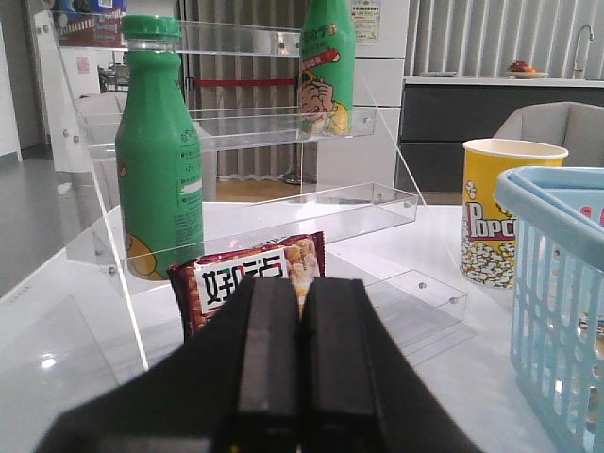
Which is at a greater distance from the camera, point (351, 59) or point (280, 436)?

Point (351, 59)

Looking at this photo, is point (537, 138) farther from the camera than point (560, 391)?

Yes

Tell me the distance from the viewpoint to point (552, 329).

Approx. 34.3 cm

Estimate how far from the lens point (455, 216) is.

Approx. 88.1 cm

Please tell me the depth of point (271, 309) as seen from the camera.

Approx. 9.7 cm

